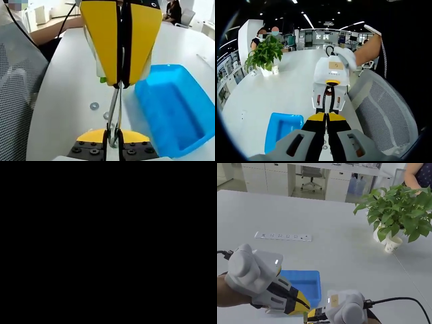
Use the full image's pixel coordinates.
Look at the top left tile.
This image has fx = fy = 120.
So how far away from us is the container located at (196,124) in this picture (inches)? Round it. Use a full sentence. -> Measured from the camera, the container located at (196,124) is 6 inches away.
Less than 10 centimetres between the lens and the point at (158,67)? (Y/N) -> N
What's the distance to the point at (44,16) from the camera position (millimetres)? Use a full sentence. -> The point at (44,16) sits 3070 millimetres from the camera.
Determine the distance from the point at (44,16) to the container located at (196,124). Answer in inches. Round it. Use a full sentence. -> The point at (44,16) and the container located at (196,124) are 170 inches apart.
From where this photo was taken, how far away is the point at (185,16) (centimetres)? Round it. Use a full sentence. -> The z-distance from the camera to the point at (185,16) is 157 centimetres.
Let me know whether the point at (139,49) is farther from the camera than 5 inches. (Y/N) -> N
